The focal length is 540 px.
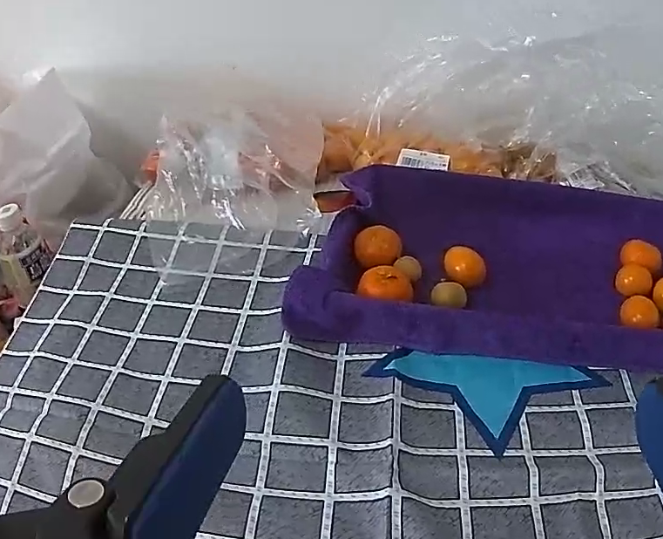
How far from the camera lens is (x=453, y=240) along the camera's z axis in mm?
484

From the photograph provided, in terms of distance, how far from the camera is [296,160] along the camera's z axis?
1.709 feet

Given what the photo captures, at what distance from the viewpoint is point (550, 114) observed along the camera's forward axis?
559 millimetres

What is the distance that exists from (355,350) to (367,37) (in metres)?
0.39

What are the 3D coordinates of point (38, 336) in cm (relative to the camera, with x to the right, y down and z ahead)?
(-25.2, 5.8, 40.6)

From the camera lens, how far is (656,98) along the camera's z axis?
0.49 m

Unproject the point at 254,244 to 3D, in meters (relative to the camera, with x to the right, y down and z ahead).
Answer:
(-0.070, -0.022, 0.485)

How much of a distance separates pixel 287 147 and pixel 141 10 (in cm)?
30.3

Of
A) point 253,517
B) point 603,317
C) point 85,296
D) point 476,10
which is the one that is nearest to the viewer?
point 253,517

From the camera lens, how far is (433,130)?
1.909 ft

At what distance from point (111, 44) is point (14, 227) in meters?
0.29

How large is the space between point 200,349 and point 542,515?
264mm

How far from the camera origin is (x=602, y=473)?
0.28 meters

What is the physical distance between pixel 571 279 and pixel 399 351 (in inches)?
6.81

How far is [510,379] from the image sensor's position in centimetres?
35.9

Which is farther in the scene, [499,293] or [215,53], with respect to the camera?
[215,53]

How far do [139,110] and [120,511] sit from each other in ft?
2.30

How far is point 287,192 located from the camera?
19.55 inches

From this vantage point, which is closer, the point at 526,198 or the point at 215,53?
the point at 526,198

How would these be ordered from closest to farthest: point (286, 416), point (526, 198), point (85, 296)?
point (286, 416)
point (85, 296)
point (526, 198)

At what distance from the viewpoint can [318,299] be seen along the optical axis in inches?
15.15

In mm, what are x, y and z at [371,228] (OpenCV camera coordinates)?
(34, -35, 454)

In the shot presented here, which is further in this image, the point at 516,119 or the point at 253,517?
the point at 516,119
